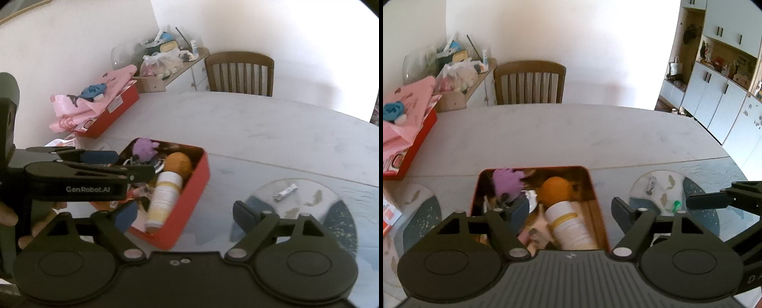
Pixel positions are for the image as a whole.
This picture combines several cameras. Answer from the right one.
**Give me a length estimate for the orange ball at x=557, y=189. Answer in mm.**
57 mm end to end.

**Please compare the small silver wrapper at x=651, y=186 and the purple plush toy at x=507, y=181 and say which is nearer to the camera.**
The purple plush toy is closer.

**Between the cluttered shelf at x=461, y=66 and the orange ball at x=557, y=189, which is at greater depth?**
I'd go with the cluttered shelf.

